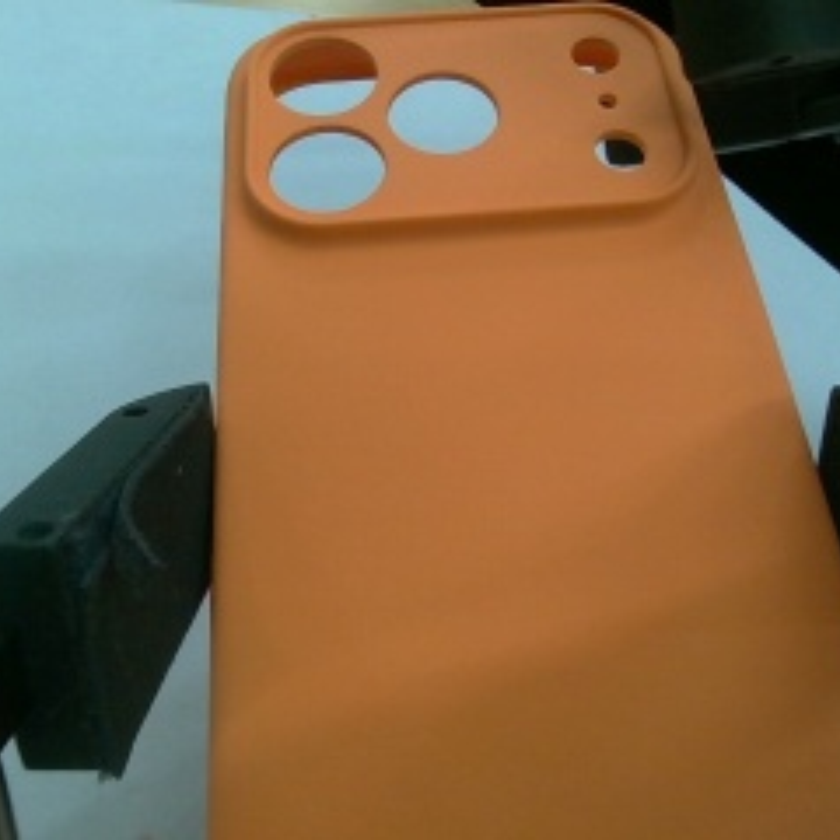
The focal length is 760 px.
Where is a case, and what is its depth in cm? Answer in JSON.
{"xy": [519, 435], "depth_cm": 8.4}
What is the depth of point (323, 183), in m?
0.286
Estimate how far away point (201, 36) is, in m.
0.326
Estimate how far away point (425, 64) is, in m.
0.107
